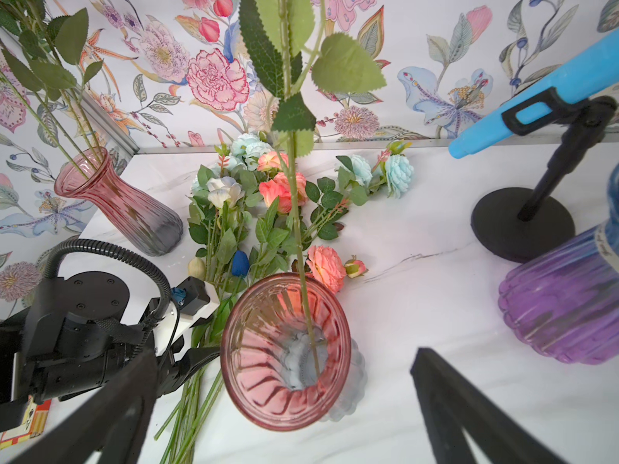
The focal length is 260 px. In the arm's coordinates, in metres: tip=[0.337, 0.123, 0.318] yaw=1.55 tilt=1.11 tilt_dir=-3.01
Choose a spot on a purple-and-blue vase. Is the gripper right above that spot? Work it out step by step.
Purple-and-blue vase: at (584, 304)
Going straight down, the gripper lands at: (327, 393)
Error right in the image ≈ 0.224 m
Error up in the image ≈ 0.069 m
Image right, in the arm's axes = (cos(yaw), sin(yaw)) = (cos(1.55), sin(1.55)) = (0.021, 1.000)
Image up, in the arm's axes = (-sin(yaw), cos(yaw)) = (-1.000, 0.021)
Move = error right · image right + error up · image up = 0.224 · (0.021, 1.000) + 0.069 · (-1.000, 0.021) = (-0.064, 0.225) m
Target = tip + move = (0.337, 0.123) + (-0.064, 0.225) = (0.273, 0.348) m
Distance to move = √((-0.064)² + 0.225²) = 0.234 m
Lined up (within 0.02 m)? 0.234 ≥ 0.02, so no
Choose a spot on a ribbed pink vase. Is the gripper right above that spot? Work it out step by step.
Ribbed pink vase: at (254, 386)
Going straight down, the gripper lands at: (327, 393)
Error right in the image ≈ -0.056 m
Error up in the image ≈ 0.006 m
Image right, in the arm's axes = (cos(yaw), sin(yaw)) = (cos(1.55), sin(1.55)) = (0.021, 1.000)
Image up, in the arm's axes = (-sin(yaw), cos(yaw)) = (-1.000, 0.021)
Move = error right · image right + error up · image up = -0.056 · (0.021, 1.000) + 0.006 · (-1.000, 0.021) = (-0.007, -0.056) m
Target = tip + move = (0.337, 0.123) + (-0.007, -0.056) = (0.330, 0.067) m
Distance to move = √((-0.007)² + (-0.056)²) = 0.056 m
Lined up (within 0.02 m)? 0.056 ≥ 0.02, so no
